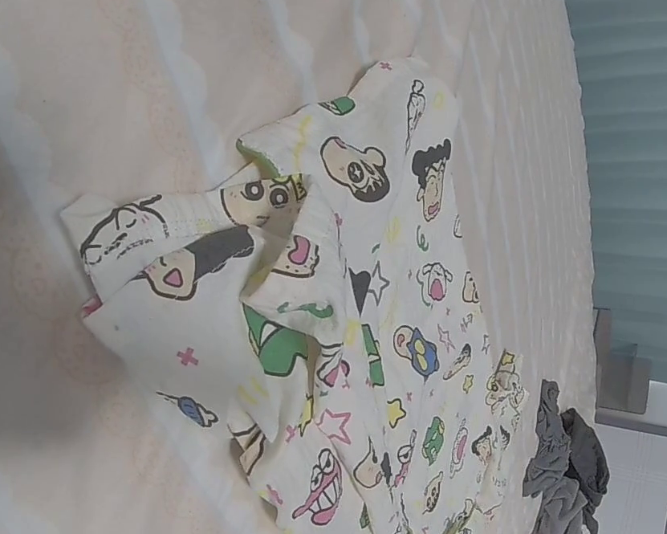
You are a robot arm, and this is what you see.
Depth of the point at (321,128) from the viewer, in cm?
22.9
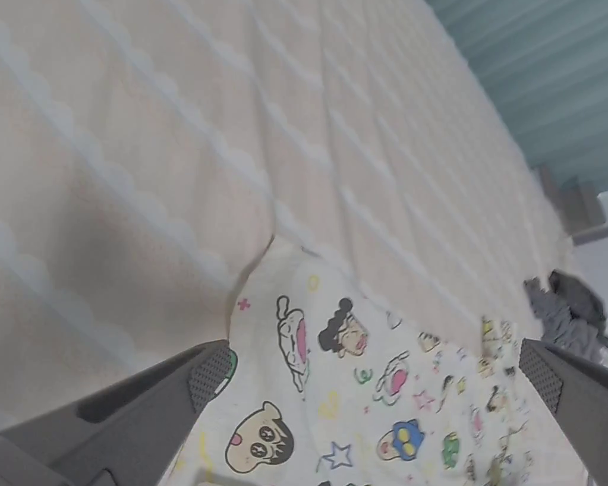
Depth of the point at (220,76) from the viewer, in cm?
24.7
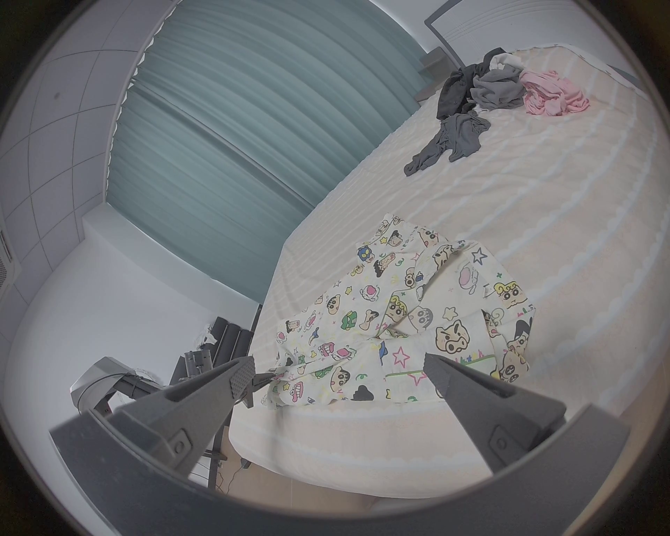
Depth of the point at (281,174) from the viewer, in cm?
144.5
